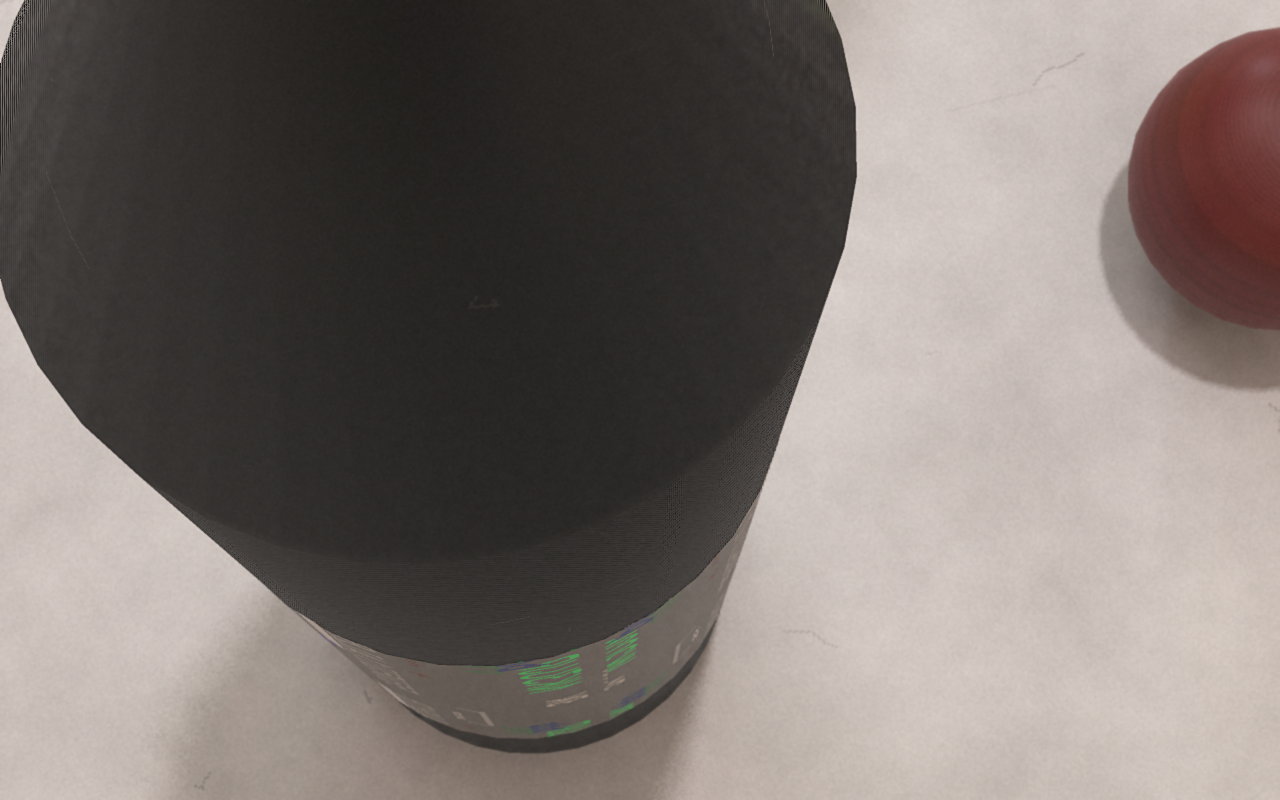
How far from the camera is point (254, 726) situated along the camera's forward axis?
1.286ft

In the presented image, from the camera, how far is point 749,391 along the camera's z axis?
0.556ft

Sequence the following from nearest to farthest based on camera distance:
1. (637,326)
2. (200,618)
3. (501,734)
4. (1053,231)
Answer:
(637,326) → (501,734) → (200,618) → (1053,231)

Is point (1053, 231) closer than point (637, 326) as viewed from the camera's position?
No

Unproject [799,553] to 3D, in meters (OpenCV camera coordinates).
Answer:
(0.036, 0.035, 0.404)

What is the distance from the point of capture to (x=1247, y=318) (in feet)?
1.270

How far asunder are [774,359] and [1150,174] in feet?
0.787

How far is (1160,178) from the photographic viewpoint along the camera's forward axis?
1.250ft

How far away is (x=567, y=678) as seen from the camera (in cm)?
26.9

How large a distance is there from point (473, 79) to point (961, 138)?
318 mm

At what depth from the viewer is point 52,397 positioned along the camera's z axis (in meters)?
0.412

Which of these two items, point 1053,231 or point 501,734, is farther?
point 1053,231

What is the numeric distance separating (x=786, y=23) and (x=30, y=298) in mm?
76

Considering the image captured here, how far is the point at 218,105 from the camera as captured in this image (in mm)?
131

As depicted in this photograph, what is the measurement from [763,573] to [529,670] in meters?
0.157

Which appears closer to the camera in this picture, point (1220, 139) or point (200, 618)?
point (1220, 139)

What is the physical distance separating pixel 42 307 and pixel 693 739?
251 millimetres

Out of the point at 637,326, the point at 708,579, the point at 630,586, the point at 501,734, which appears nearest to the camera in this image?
the point at 637,326

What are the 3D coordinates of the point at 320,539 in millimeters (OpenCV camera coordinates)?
(-30, 13, 166)

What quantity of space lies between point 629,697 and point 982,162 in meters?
0.172

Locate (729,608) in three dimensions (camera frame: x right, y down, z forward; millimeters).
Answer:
(20, 47, 400)

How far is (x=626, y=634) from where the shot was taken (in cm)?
25.0

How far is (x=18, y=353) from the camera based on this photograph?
415 mm
